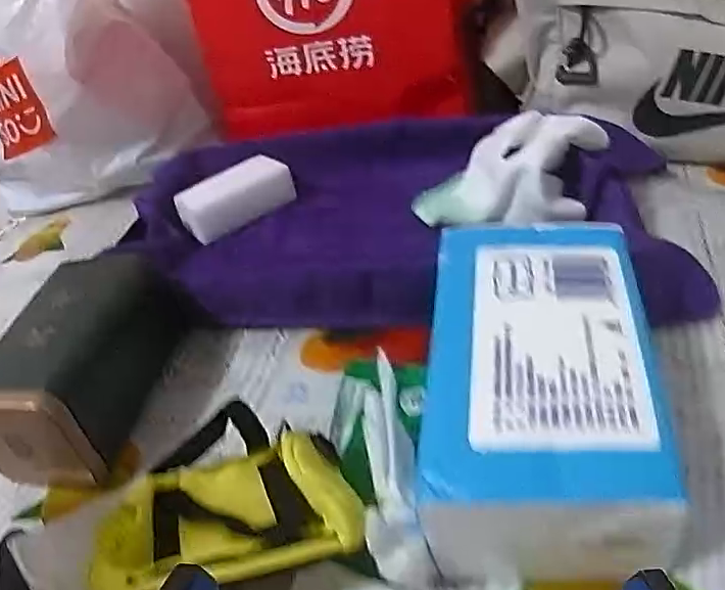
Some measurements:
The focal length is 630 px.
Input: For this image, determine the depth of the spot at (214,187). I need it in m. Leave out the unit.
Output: 0.464
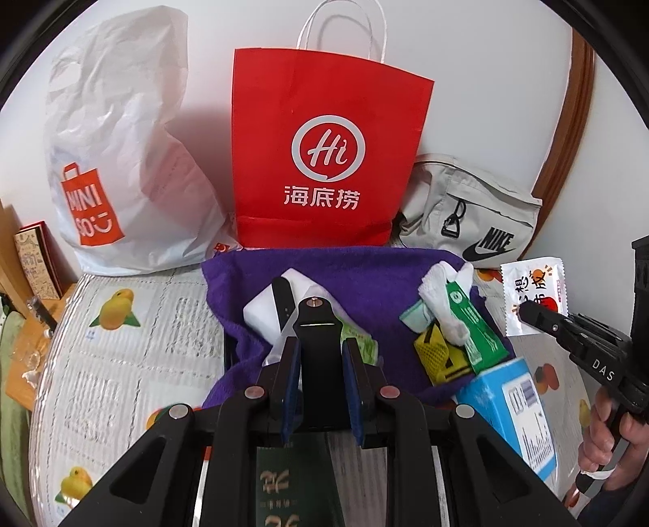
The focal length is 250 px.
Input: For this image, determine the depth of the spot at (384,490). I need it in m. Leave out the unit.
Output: 0.163
